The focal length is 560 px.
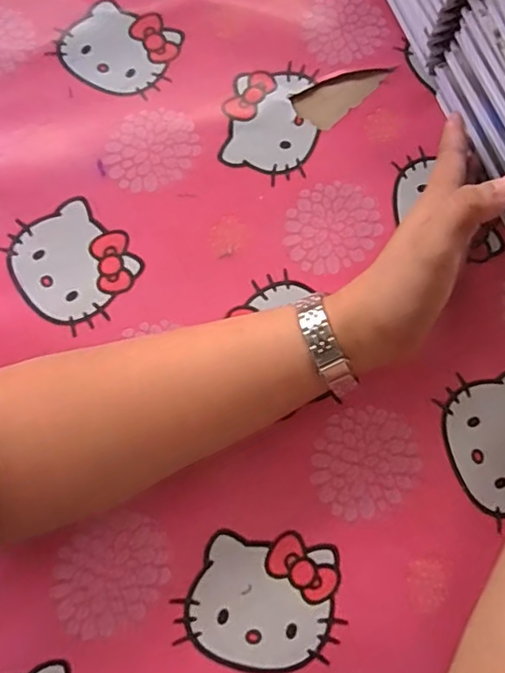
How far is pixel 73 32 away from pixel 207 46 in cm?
10.2

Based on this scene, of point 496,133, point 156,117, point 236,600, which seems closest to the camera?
point 496,133

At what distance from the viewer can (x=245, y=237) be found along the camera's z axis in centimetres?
38.4

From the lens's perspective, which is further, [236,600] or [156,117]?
[156,117]

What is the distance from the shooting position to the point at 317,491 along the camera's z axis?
36.4 cm

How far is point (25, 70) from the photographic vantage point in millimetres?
417

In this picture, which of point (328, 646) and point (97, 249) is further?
point (97, 249)

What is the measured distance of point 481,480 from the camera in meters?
0.350

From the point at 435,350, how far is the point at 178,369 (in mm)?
164

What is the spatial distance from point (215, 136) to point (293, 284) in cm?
12.3

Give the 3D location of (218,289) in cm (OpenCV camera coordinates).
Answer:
(-2.1, -3.3, 38.5)

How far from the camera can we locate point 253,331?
0.315 metres

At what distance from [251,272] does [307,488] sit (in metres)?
0.141

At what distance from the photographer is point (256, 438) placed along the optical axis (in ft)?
1.214

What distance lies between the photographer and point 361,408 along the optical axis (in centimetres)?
36.3

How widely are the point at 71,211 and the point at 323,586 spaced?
0.951 ft

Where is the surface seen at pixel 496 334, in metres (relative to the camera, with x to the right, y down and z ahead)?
(0.160, -0.001, 0.355)

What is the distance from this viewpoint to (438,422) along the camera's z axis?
0.356 meters

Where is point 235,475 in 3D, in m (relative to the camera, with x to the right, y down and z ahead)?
(-0.008, 0.082, 0.370)

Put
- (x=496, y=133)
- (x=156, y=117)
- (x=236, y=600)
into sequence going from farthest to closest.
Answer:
(x=156, y=117)
(x=236, y=600)
(x=496, y=133)

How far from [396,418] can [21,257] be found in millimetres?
271

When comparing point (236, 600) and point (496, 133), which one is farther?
point (236, 600)

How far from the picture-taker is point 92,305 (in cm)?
39.1
